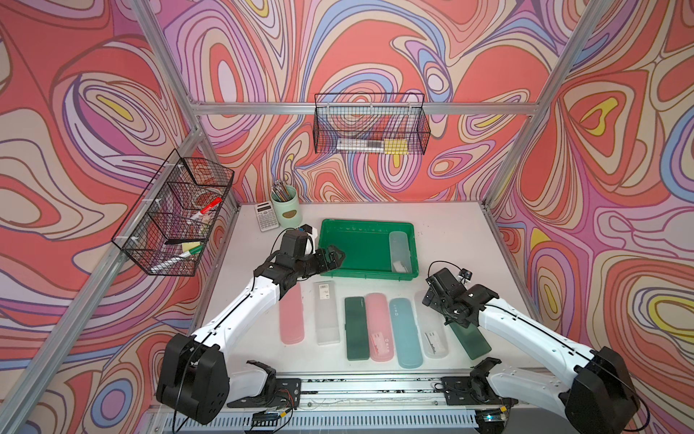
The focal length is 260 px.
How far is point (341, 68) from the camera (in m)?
0.846
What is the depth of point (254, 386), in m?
0.604
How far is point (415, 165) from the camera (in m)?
1.130
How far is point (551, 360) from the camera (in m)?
0.451
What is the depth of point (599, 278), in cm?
70.7
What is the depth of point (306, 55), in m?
0.820
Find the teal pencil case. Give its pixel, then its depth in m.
(407, 346), 0.822 m
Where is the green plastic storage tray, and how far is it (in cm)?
(365, 244), 110.2 cm
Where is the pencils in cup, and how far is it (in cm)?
(278, 189), 104.3 cm
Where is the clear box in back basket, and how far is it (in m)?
(345, 145), 0.833 m
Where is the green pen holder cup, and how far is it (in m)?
(284, 199), 1.067 m
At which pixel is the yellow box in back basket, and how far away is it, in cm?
(401, 145), 92.9 cm
